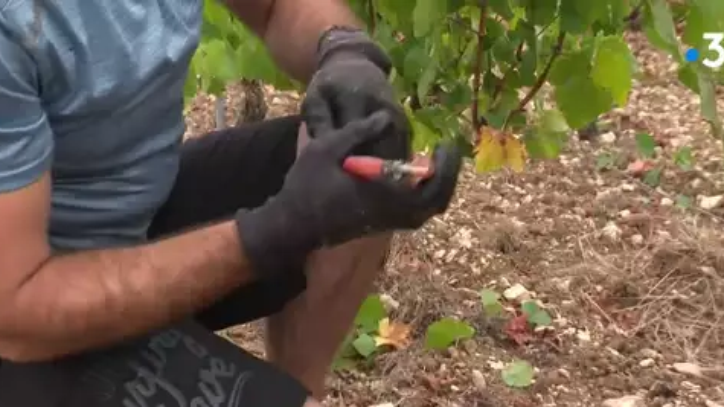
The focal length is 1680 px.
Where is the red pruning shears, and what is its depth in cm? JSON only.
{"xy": [389, 169], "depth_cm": 147.9}
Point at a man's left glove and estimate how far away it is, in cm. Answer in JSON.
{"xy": [355, 92], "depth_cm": 164.0}
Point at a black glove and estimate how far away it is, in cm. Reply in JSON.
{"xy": [340, 200], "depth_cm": 146.9}
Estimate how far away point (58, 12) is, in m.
1.44
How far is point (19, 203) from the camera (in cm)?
143.3
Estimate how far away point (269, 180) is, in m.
1.85
